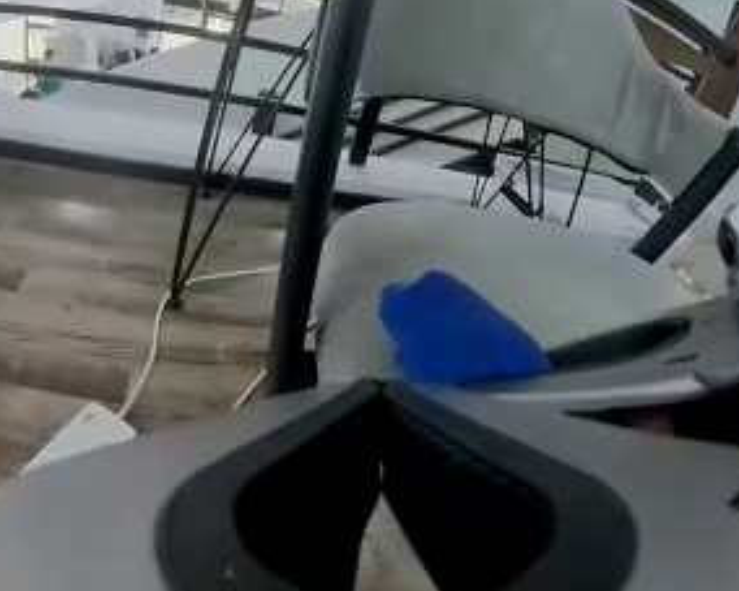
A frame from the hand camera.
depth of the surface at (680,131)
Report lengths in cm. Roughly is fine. 39 cm.
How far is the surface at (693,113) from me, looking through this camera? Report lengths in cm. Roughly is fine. 37 cm.
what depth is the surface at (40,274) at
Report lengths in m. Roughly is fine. 0.68 m.
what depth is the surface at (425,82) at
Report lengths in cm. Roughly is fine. 39 cm.
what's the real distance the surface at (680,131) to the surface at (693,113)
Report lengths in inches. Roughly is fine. 1 in.
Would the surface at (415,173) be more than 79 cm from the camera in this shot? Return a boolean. True
